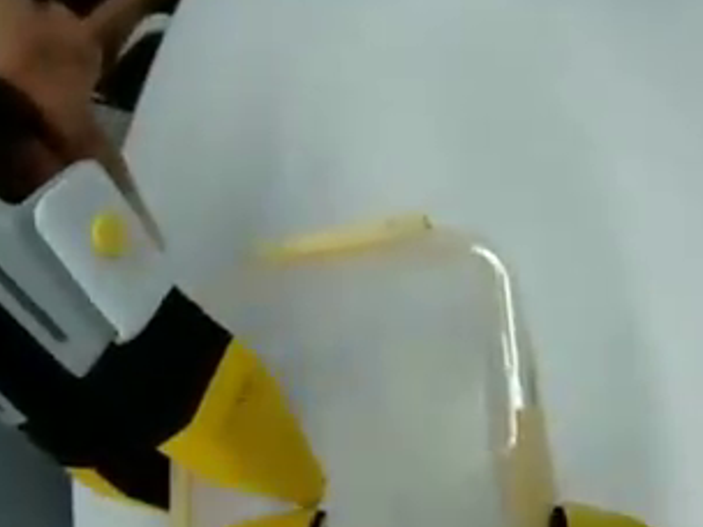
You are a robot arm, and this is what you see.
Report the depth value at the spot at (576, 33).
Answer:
0.248 meters
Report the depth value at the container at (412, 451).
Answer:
0.190 meters
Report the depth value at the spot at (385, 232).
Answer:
0.237 meters
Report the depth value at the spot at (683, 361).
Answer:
0.161 meters
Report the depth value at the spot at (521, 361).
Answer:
0.188 meters
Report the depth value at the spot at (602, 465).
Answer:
0.159 meters
